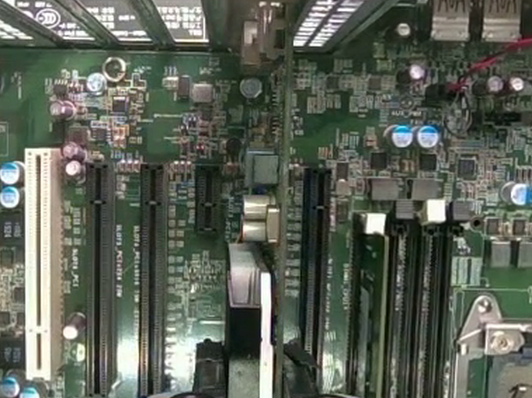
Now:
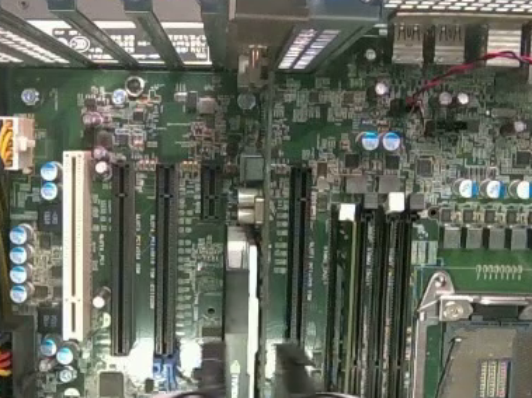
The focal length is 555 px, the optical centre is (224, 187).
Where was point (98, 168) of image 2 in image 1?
[70, 169]
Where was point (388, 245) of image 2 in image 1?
[422, 263]
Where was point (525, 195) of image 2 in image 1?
out of view
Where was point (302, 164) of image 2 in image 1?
[319, 165]
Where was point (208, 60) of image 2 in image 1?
[204, 38]
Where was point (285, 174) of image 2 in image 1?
[298, 176]
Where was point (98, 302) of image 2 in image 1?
[70, 332]
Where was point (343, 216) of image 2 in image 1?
[370, 228]
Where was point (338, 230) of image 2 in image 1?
[364, 245]
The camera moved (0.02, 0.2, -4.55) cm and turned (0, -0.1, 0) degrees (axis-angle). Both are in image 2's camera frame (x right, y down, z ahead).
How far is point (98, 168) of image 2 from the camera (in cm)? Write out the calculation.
Match in image 1: (70, 169)
Lens distortion: small
Corrected for the turn = (70, 169) rotated by (0, 0.1, 0) degrees = (71, 169)
Parallax in x = 71 − 98 = -27 px
Pixels from centre = 71 − 224 = -153 px
Depth = (focal length × move right − pixels from centre × move ahead) ÷ parallax = (555 × 0.02 − (-153) × (-4.55)) ÷ (-27) = (11.1 − 696.15) ÷ (-27) = -685.05 ÷ (-27) = 25.4 cm
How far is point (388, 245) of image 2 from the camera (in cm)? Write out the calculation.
Match in image 1: (422, 263)
Lens distortion: small
Corrected for the turn = (422, 263) rotated by (0, 0.1, 0) degrees = (423, 263)
Parallax in x = 423 − 388 = 35 px
Pixels from centre = 423 − 224 = 199 px
Depth = (focal length × move right − pixels from centre × move ahead) ÷ parallax = (555 × 0.02 − 199 × (-4.55)) ÷ 35 = (11.1 − (-905.45)) ÷ 35 = 916.55 ÷ 35 = 26.2 cm
